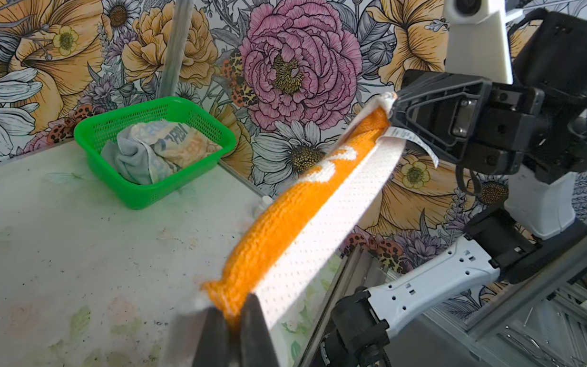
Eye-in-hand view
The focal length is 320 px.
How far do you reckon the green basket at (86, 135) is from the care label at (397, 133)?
approx 27.6 inches
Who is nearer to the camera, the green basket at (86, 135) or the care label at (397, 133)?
Looks like the care label.
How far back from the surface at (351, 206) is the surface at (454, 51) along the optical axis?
About 4.6 inches further away.
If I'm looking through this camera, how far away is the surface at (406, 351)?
Estimated at 29.9 inches.
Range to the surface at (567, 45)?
The depth is 11.9 inches.
